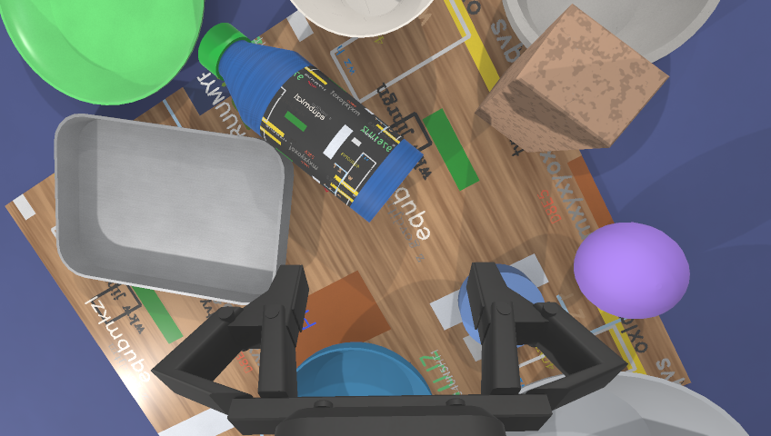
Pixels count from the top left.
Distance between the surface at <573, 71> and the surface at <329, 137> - 0.117 m
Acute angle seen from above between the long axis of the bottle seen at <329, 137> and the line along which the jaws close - 39 degrees
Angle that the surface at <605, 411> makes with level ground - 0 degrees
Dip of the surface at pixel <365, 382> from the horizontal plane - 0 degrees
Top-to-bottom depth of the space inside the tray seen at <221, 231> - 0.016 m
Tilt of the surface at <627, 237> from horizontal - 61 degrees
